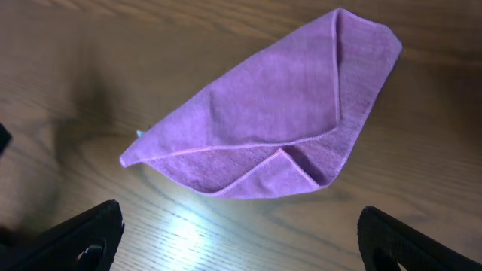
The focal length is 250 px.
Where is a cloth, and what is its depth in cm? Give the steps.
Pixel: (254, 142)
Opposite edges: (189, 187), (400, 47)
Size in pixels = sqrt((400 - 189)^2 + (187 - 47)^2) = 253 px
Physical size ≈ 31.6 cm
Depth = focal length * physical size / size in pixels = 250 * 31.6 / 253 = 31.2 cm
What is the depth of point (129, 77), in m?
0.374
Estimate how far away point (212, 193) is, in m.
0.305
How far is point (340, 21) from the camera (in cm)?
31.3
